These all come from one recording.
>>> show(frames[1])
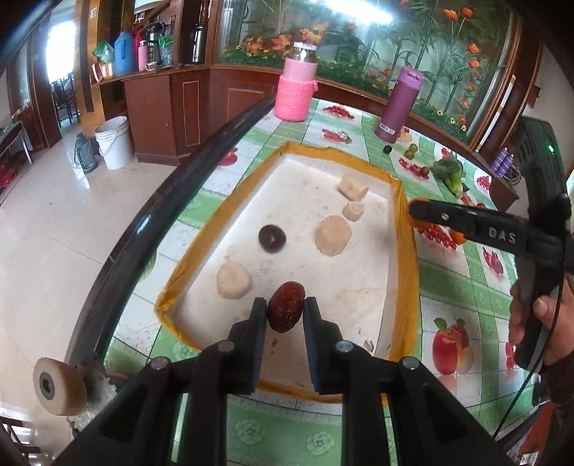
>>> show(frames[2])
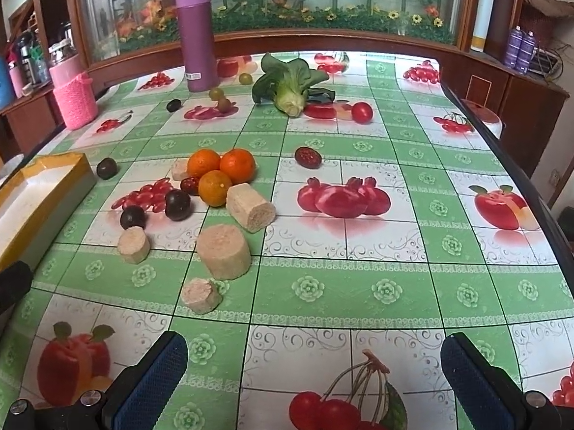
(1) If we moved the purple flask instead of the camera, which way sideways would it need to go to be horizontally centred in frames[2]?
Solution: Right.
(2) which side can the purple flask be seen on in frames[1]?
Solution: Right.
